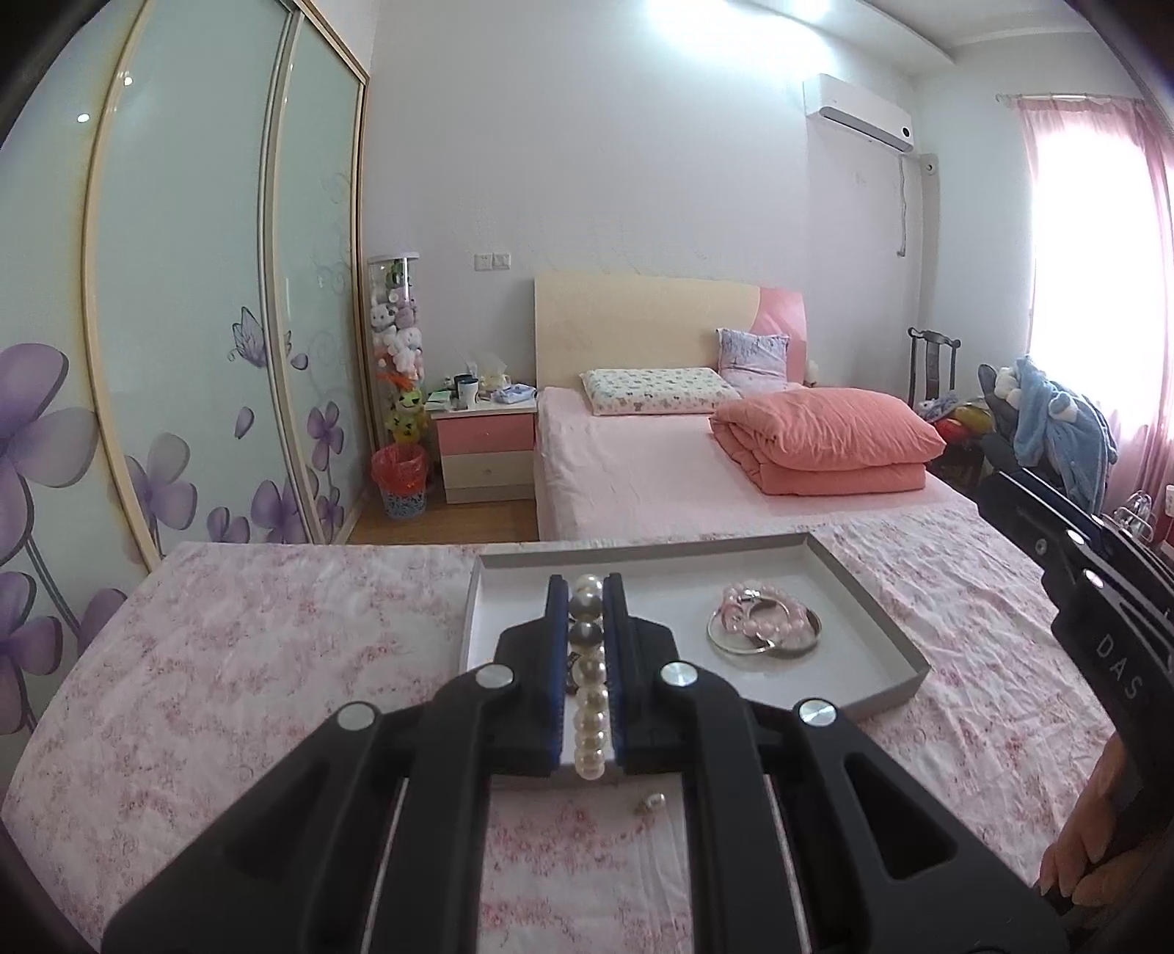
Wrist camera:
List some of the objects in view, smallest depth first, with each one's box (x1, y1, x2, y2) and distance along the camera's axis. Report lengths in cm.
1. white tray: [462, 534, 930, 720], 28.8 cm
2. folded pink quilt: [711, 420, 926, 496], 121.7 cm
3. bed: [535, 272, 972, 540], 133.3 cm
4. red trash bin: [371, 443, 429, 520], 183.3 cm
5. floral pillow: [580, 368, 740, 416], 186.7 cm
6. pink nightstand: [430, 400, 537, 503], 197.0 cm
7. floral pillow: [718, 328, 795, 395], 211.6 cm

